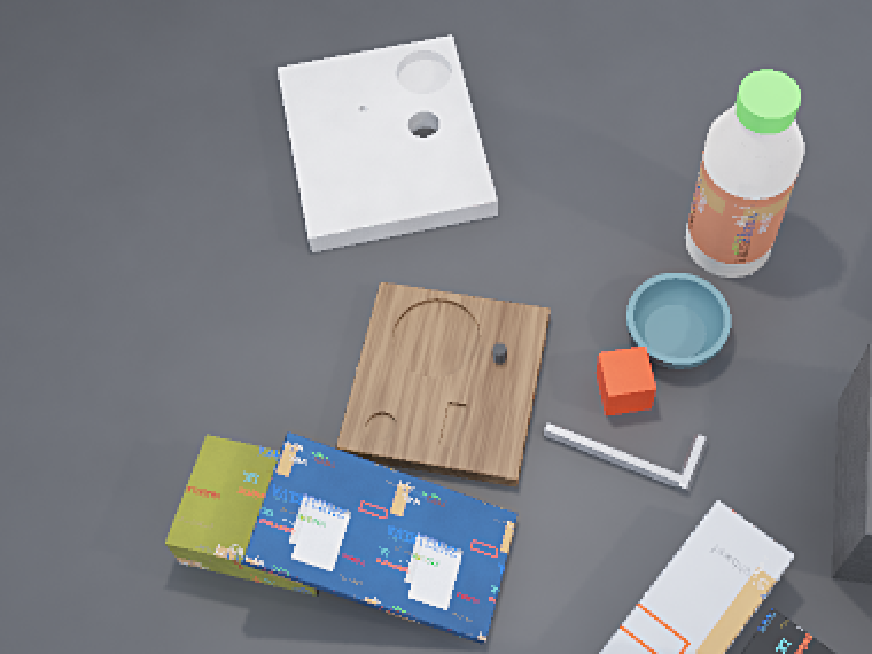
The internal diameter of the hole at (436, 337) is 5 centimeters.
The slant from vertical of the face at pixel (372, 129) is 90 deg.
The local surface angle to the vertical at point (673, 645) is 90 deg.
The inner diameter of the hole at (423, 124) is 2 centimeters.
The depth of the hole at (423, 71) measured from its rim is 1 centimeter.
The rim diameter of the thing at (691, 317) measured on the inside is 5 centimeters.
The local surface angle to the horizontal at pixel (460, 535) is 21 deg.
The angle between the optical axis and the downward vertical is 28 deg.
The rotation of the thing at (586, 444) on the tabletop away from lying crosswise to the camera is 25 deg.
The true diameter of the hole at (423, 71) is 3 centimeters.
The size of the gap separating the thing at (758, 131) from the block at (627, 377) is 7 centimeters.
